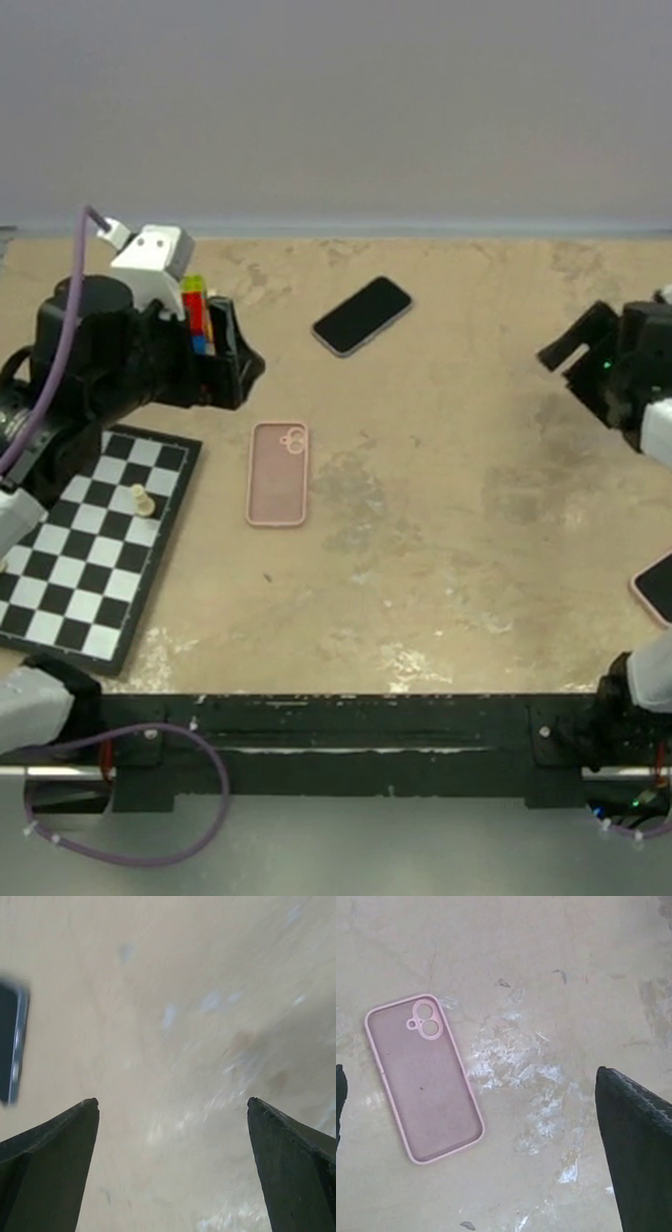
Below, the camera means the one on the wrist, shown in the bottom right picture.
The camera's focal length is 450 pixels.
Side to side, the width of the flat pink silicone phone case located at (423, 1078) is about 7.6 cm.
The estimate for the length of the flat pink silicone phone case located at (423, 1078) is 15.5 cm.
Measured from the camera, the flat pink silicone phone case located at (423, 1078) is 42.4 cm away.
